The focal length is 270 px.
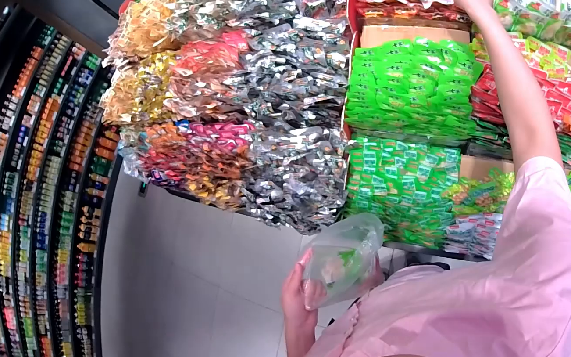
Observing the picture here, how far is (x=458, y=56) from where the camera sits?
0.453 metres

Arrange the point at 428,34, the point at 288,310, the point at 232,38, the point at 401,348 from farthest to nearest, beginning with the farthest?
the point at 232,38 > the point at 428,34 > the point at 288,310 > the point at 401,348

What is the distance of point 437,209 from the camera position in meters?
0.606

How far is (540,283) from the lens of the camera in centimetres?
12.9

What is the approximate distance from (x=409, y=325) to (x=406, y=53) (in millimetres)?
545

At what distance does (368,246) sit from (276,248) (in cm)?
140.0

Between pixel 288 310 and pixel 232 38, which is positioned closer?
pixel 288 310

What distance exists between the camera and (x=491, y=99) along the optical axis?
1.447 feet

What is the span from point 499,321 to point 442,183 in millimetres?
543

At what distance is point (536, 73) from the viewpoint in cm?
37.7

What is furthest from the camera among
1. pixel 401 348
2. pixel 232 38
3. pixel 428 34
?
pixel 232 38

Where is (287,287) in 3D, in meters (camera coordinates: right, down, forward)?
(-0.001, 0.199, 0.471)

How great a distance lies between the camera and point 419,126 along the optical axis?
1.765 ft

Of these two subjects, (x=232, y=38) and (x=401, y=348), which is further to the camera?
(x=232, y=38)

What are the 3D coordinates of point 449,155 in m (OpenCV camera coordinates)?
(0.411, -0.060, 0.588)

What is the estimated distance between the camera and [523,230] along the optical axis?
7.90 inches

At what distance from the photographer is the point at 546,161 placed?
0.692ft

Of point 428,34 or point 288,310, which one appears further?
point 428,34

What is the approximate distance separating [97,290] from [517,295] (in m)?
6.053

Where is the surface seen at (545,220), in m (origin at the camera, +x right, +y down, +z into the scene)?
(0.252, 0.040, 0.169)

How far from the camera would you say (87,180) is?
3.984 metres

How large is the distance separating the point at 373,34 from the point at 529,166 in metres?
0.504

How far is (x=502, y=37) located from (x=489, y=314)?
42.0 centimetres
